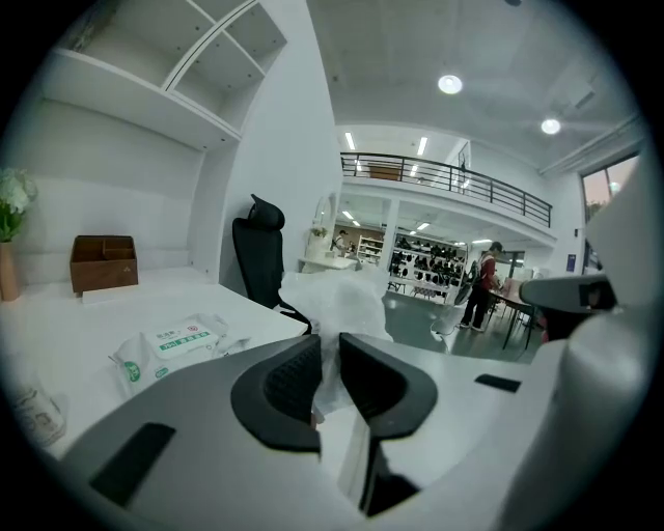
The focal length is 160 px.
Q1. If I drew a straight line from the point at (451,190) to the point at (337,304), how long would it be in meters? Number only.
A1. 4.9

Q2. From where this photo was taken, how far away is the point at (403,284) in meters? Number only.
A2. 4.0

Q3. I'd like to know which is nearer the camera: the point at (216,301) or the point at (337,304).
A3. point at (337,304)

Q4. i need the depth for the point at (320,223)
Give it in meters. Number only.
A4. 1.6

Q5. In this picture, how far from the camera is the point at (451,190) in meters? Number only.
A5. 3.3

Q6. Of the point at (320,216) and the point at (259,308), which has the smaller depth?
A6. point at (259,308)

